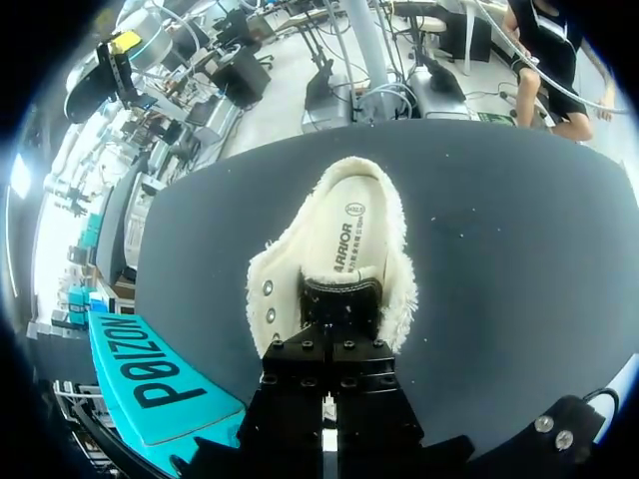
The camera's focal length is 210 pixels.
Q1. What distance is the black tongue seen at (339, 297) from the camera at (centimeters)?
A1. 11.4 centimeters

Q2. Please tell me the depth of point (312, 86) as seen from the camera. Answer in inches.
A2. 30.9 inches

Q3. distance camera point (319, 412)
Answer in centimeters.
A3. 5.2 centimeters

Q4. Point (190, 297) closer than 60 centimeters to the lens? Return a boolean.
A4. true

